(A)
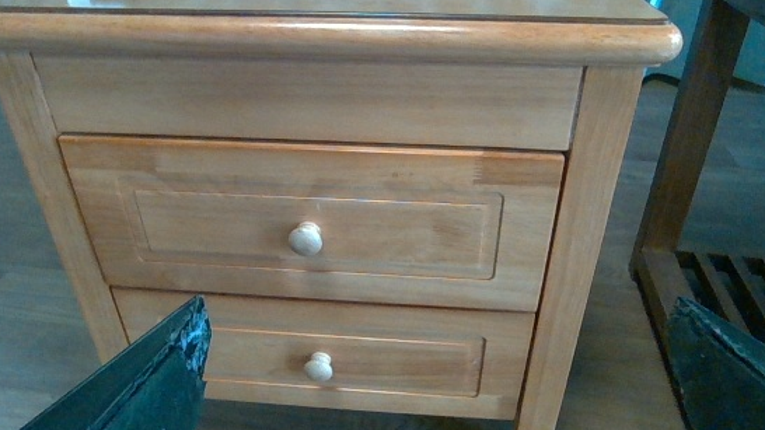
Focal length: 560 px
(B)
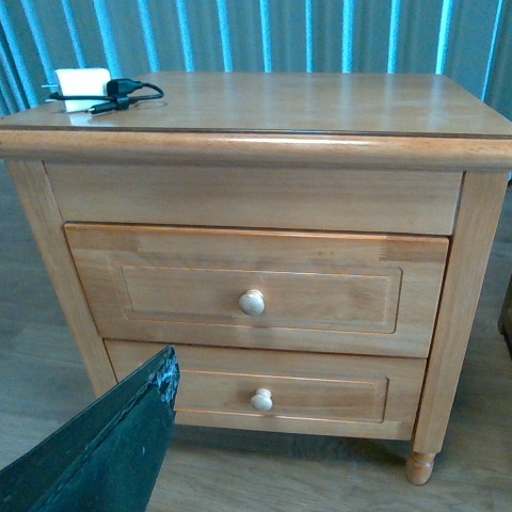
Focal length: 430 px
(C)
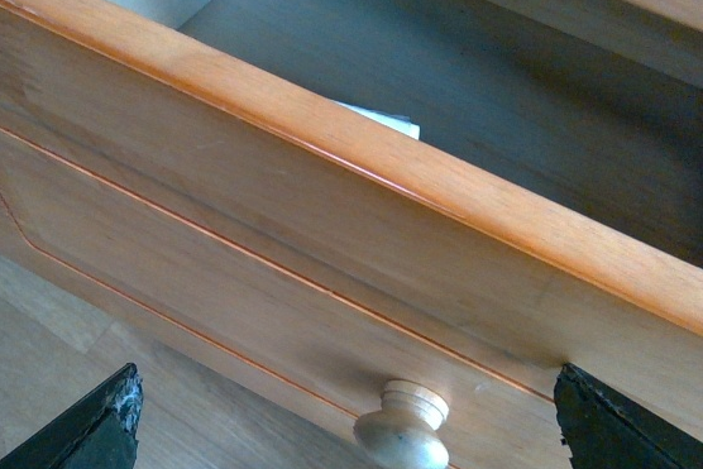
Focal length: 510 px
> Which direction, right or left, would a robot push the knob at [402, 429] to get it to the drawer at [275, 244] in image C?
Left.
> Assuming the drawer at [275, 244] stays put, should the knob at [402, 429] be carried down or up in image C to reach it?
Up.
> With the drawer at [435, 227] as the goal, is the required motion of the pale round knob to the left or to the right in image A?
Right.
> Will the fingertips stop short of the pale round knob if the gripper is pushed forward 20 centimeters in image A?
Yes.
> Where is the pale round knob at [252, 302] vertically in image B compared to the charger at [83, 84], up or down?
Down.
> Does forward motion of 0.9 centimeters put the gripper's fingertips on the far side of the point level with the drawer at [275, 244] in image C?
No.
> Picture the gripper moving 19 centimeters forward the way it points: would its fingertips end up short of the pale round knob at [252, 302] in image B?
Yes.
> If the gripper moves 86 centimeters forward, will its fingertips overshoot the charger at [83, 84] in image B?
Yes.
